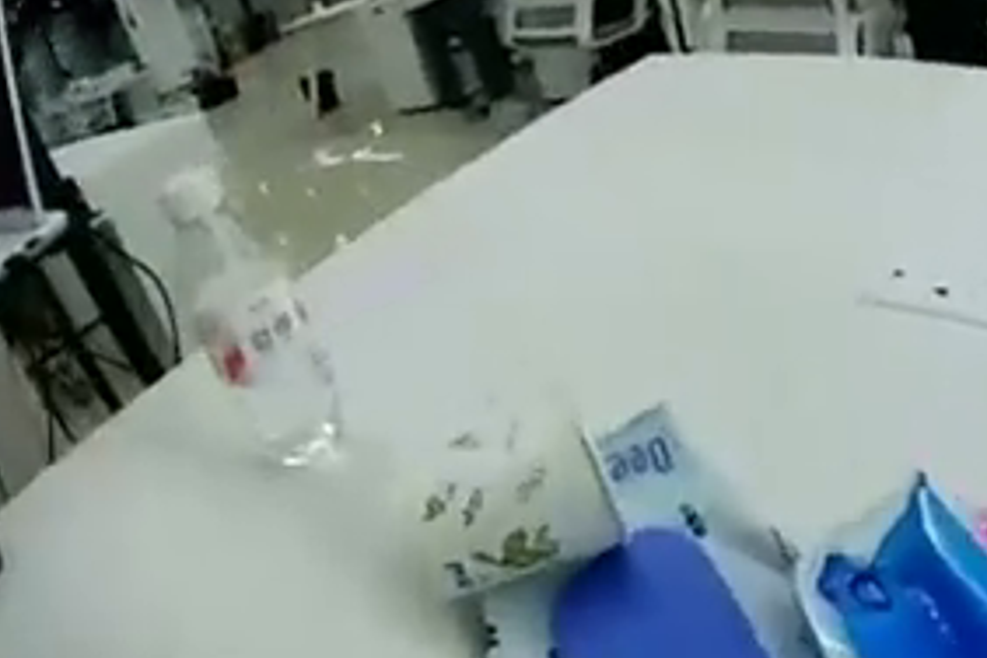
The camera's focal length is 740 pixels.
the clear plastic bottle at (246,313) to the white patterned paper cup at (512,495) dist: 182 millimetres
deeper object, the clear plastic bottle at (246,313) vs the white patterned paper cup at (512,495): the clear plastic bottle
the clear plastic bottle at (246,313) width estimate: 58 millimetres
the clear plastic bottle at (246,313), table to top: 164 millimetres
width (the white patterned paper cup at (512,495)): 71 millimetres
